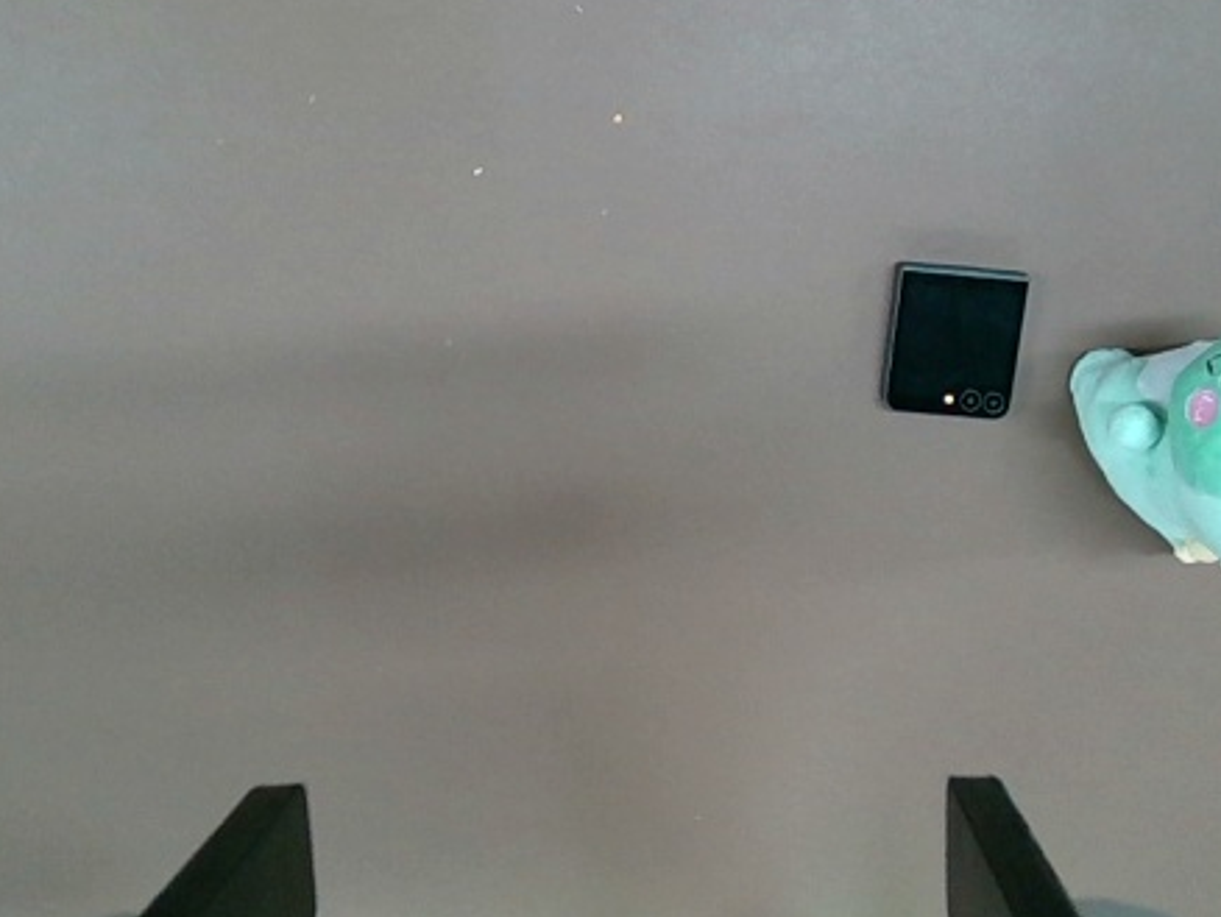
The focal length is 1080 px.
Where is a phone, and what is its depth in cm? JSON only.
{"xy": [957, 313], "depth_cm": 60.6}
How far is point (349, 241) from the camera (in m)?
0.608
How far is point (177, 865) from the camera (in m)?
0.708
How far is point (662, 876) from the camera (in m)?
0.701
